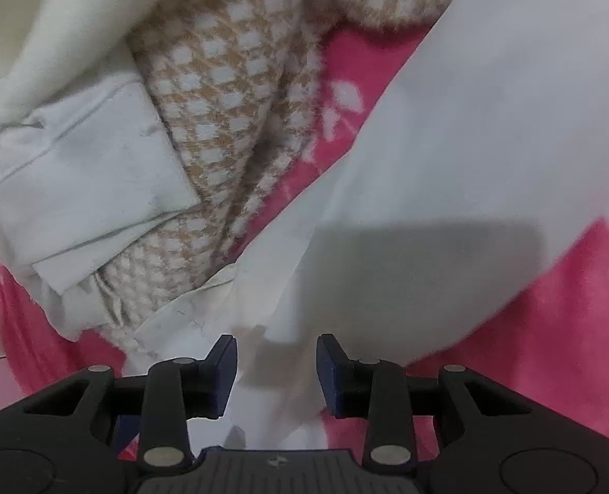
The spot at pixel <160, 13> sits 4.4 inches from the camera.
The camera is separated from the spot at pixel <213, 10> by 4.4 inches.
The picture puts the spot at pixel <290, 388> at a depth of 7.0 inches.
The distance between the lens and the spot at pixel <101, 203> is 6.4 inches.
Subtracting the depth of the spot at pixel <580, 250> from that of the spot at pixel <29, 139> gives 1.5 inches.
